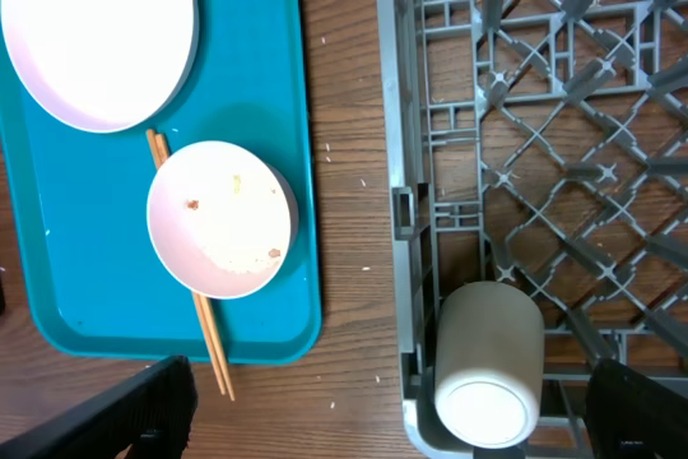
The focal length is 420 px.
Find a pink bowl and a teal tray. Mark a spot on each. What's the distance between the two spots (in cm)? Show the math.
Pink bowl: at (204, 161), depth ≈ 32.4 cm
Teal tray: at (110, 305), depth ≈ 40.1 cm
Offset in the image plane ≈ 18.1 cm
Depth offset = 40.1 - 32.4 = 7.7 cm
Total distance = √(offset in the image plane² + depth offset²) = √(18.1² + 7.7²) = 19.7 cm
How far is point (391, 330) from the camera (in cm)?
34.7
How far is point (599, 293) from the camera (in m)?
0.296
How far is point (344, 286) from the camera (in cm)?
35.0
